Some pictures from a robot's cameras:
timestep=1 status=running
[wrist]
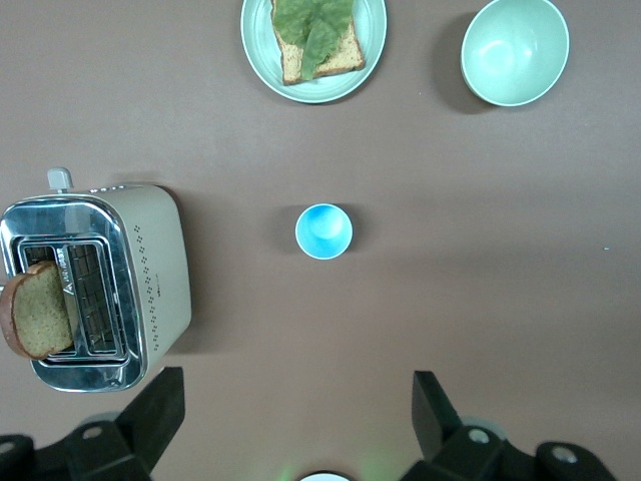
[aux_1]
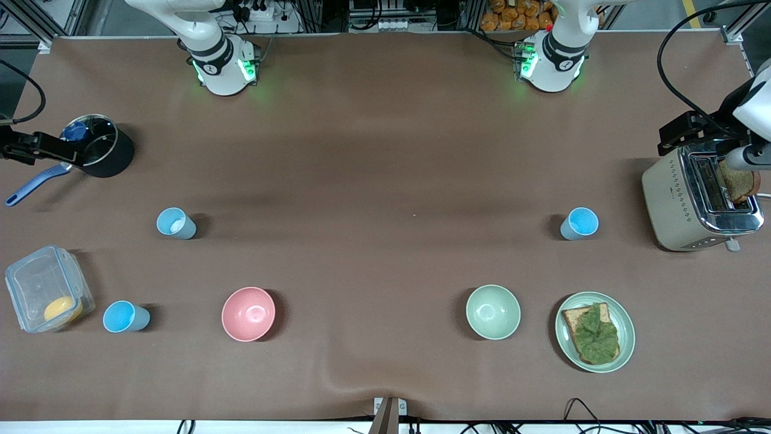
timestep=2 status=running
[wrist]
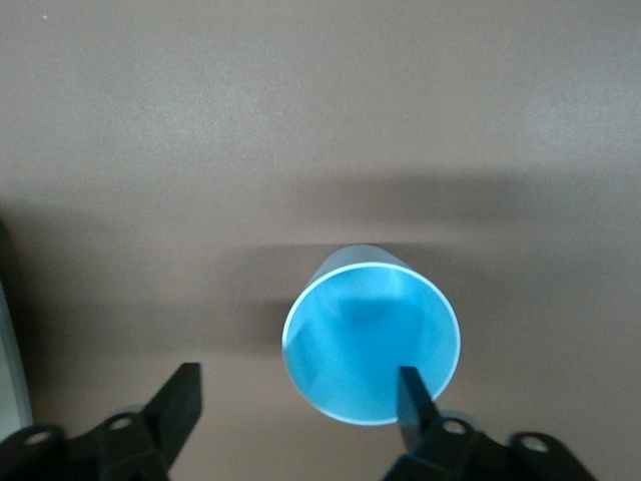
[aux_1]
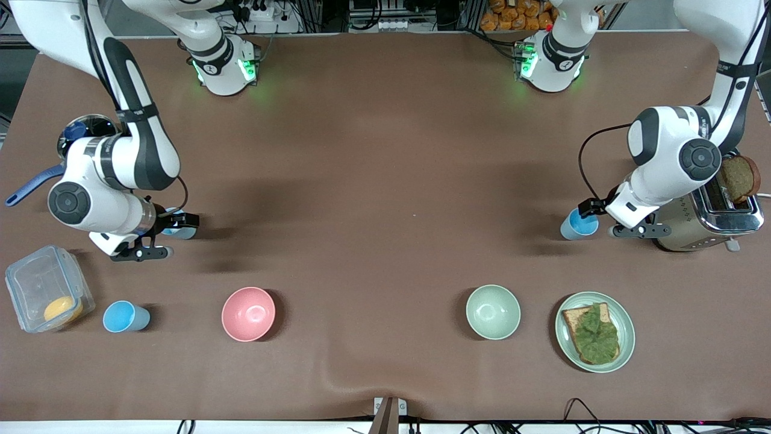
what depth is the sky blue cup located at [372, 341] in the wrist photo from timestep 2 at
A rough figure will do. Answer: 24 cm
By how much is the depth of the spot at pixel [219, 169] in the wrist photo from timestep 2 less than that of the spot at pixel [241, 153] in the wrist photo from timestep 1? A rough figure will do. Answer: 35 cm
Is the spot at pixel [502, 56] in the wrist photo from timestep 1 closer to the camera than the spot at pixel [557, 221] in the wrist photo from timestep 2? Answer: nope
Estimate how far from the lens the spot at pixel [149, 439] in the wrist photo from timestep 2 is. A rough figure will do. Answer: 10 cm
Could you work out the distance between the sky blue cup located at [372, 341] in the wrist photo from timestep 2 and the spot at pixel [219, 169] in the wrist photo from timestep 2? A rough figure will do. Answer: 14 cm
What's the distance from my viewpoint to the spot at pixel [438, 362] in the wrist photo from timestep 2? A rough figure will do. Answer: 18 cm
